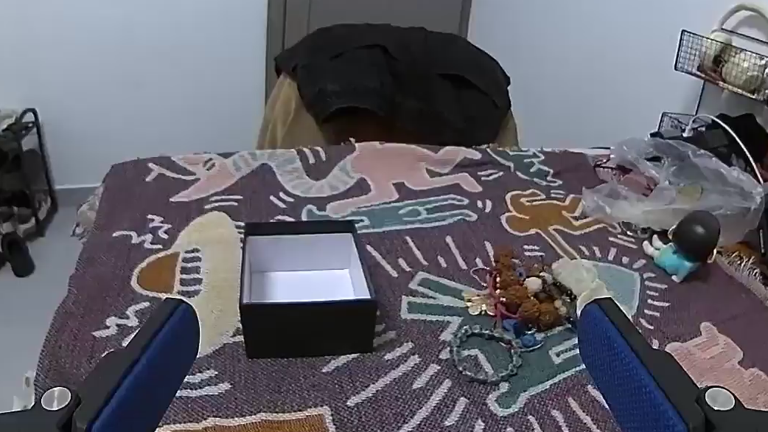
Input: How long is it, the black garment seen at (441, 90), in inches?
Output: Around 19.3 in.
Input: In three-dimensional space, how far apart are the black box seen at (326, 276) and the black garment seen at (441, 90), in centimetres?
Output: Around 56.5 cm.
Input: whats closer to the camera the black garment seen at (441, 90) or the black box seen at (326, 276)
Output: The black box.
